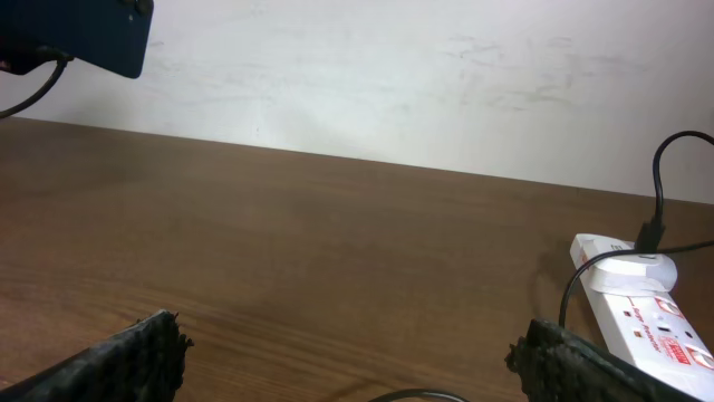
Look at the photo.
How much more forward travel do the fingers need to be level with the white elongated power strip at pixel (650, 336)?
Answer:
About 14.0 centimeters, forward only.
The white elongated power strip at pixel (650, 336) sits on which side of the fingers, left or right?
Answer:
That's right.
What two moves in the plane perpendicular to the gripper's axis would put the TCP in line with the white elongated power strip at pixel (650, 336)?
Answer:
It's 23.1 centimeters right and 14.2 centimeters down.
